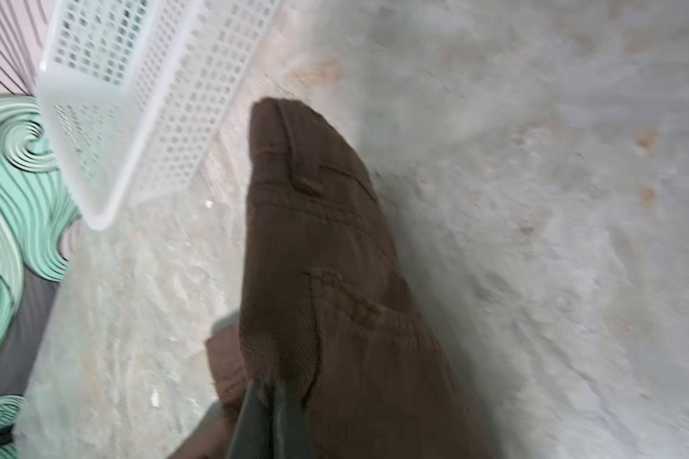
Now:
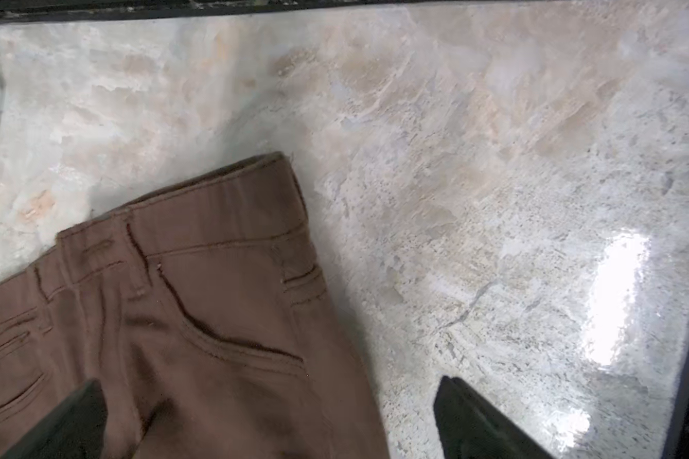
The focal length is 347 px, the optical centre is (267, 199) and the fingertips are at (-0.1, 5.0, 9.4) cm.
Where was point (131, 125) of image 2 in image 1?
[496, 21]
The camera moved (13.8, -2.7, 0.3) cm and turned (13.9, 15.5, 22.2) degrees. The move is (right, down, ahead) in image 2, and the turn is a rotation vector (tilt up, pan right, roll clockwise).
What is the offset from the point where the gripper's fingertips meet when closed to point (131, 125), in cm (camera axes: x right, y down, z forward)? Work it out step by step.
Match in image 1: (496, 21)
Lens distortion: small
Corrected for the turn = (496, 21) rotated by (-13.9, -15.5, -22.2) degrees = (315, 86)
Disparity in x = 315 - 131 = 184 px
Pixels from centre = 315 - 267 = 48 px
Depth = (focal length * move right - pixels from centre * move ahead) / disparity = (347 * 13.8 - 48 * 0.3) / 184 = (4788.6 - 14.4) / 184 = 4774.2 / 184 = 25.9 cm
Right of the camera ~ -10.2 cm
Down from the camera ~ -5.2 cm
Offset = (right, down, depth) - fingertips = (-10.2, -5.2, 25.9) - (-0.1, 5.0, 9.4) = (-10.1, -10.2, 16.5) cm
Between the fingers? no
